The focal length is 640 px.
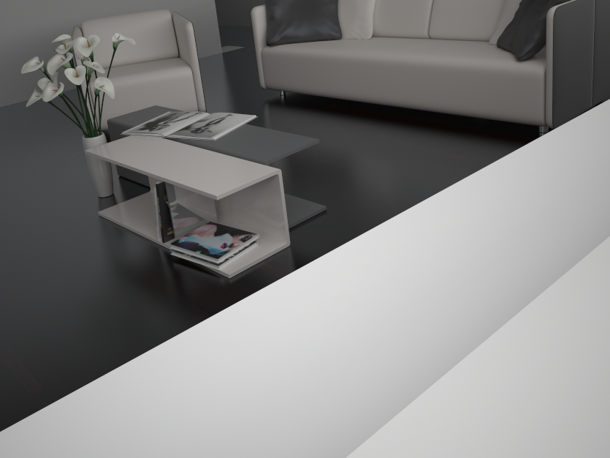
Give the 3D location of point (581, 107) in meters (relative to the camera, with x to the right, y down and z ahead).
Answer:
(1.46, -0.64, 3.36)

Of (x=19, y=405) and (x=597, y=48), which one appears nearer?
(x=19, y=405)

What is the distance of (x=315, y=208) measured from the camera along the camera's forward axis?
8.93ft

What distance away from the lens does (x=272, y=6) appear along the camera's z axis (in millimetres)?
4394

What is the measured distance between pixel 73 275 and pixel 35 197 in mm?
1007

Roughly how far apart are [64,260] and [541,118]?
7.65 ft

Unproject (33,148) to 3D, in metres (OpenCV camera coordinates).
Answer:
(-1.74, -0.51, 4.06)

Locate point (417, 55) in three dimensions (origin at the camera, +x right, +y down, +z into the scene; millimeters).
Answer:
(650, -995, 3619)

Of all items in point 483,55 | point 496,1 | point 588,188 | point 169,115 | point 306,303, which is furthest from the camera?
point 496,1

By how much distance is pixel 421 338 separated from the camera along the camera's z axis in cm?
42

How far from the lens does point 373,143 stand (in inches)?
137

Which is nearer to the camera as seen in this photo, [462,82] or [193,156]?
[193,156]

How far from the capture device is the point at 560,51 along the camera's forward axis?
120 inches

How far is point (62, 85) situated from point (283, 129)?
4.90 feet

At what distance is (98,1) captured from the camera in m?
5.65

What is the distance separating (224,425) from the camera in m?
0.37

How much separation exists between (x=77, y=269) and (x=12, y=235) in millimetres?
558

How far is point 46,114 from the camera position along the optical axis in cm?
491

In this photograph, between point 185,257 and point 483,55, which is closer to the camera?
point 185,257

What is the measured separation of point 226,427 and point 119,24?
450 centimetres

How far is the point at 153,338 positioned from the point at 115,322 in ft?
0.60

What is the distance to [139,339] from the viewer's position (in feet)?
6.63

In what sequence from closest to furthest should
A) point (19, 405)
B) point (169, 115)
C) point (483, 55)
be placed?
1. point (19, 405)
2. point (169, 115)
3. point (483, 55)
